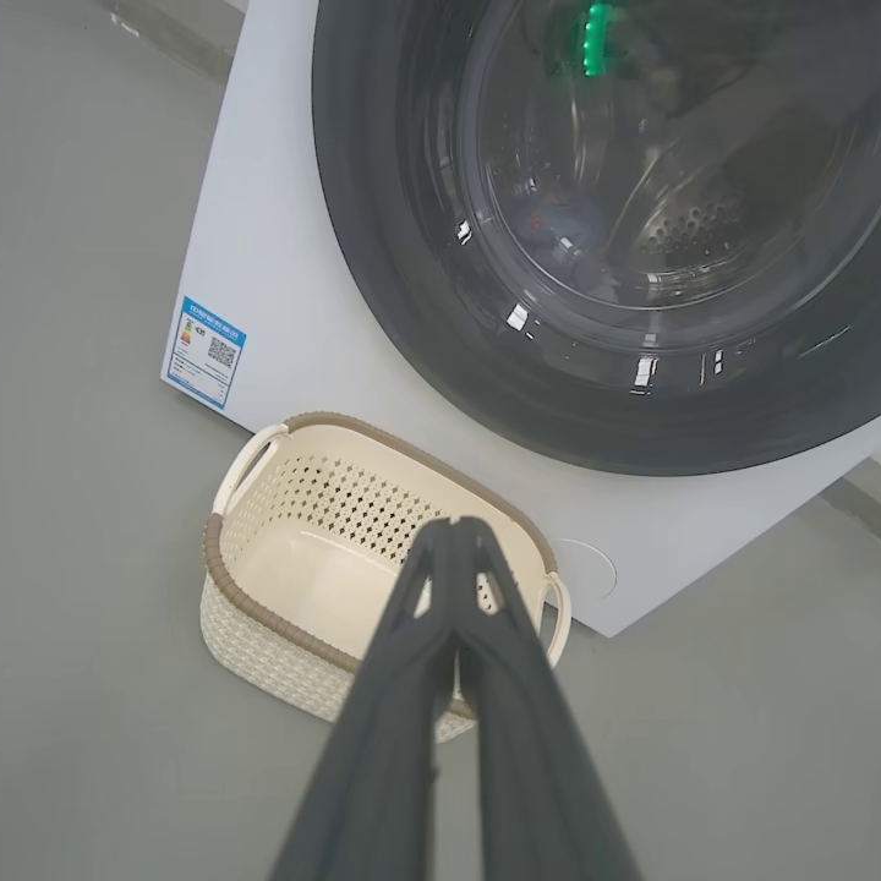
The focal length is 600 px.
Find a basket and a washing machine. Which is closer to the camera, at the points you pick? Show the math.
Basket: pixel (333, 491), depth: about 55.8 cm
Washing machine: pixel (627, 240), depth: about 45.1 cm
Compare the depths: 45.1 < 55.8
Answer: washing machine
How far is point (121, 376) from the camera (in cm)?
59.0
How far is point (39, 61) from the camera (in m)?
0.834
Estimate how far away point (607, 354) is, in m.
0.462
